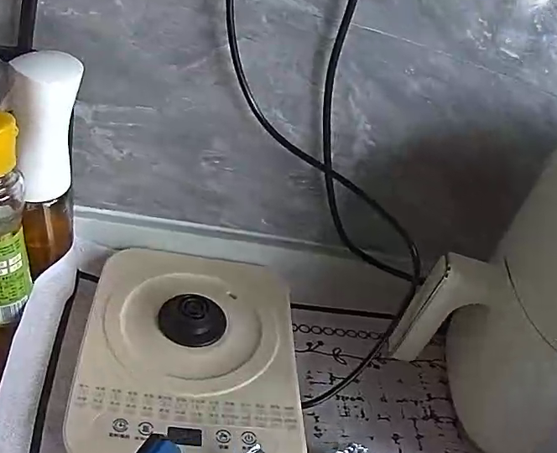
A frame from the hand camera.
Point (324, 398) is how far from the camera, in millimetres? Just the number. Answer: 398
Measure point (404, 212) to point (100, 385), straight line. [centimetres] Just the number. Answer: 31.3
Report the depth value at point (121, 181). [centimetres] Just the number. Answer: 44.9
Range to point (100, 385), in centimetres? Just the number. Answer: 34.2
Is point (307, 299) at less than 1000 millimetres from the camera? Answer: Yep.
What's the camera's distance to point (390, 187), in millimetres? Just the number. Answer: 469
